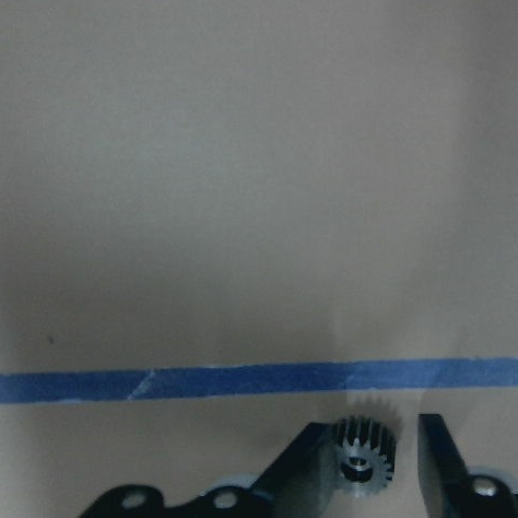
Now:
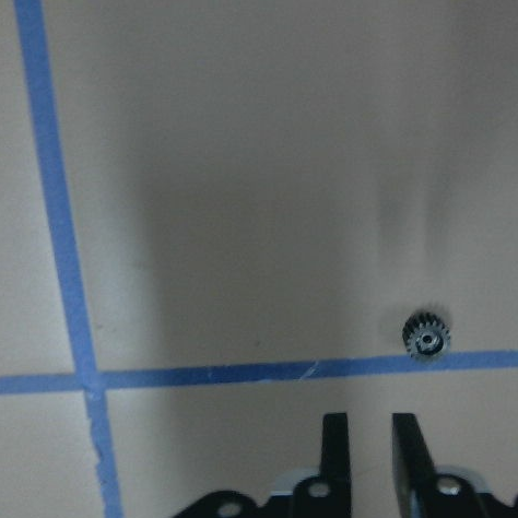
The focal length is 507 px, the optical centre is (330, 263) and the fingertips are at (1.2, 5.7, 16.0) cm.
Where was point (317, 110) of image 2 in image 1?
out of view
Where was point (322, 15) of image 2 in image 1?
out of view
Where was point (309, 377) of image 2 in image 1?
[144, 397]
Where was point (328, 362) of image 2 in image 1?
[171, 373]
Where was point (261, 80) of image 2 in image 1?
out of view
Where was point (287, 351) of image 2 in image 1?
[102, 355]
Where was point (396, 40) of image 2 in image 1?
out of view
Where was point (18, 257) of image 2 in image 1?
out of view
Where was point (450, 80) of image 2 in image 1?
out of view
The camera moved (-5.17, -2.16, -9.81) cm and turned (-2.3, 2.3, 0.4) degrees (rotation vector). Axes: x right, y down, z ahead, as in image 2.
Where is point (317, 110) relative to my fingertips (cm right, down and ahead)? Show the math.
In image 1: out of view, so can't triangulate
Depth ≈ 21.1 cm
Right of the camera = (x - centre x) × depth / focal length = (317 - 330) × 21.1 / 507 = -0.5 cm
Down from the camera = (y - centre y) × depth / focal length = (110 - 263) × 21.1 / 507 = -6.4 cm
Offset = (right, down, depth) - fingertips = (-0.5, -6.4, 21.1) - (1.2, 5.7, 16.0) = (-1.7, -12.1, 5.1) cm
Between the fingers? no
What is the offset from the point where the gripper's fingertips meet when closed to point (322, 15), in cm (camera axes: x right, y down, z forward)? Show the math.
In image 1: out of view, so can't triangulate
Depth ≈ 20.0 cm
Right of the camera = (x - centre x) × depth / focal length = (322 - 330) × 20.0 / 507 = -0.3 cm
Down from the camera = (y - centre y) × depth / focal length = (15 - 263) × 20.0 / 507 = -9.8 cm
Offset = (right, down, depth) - fingertips = (-0.3, -9.8, 20.0) - (1.2, 5.7, 16.0) = (-1.5, -15.5, 4.0) cm
Between the fingers? no
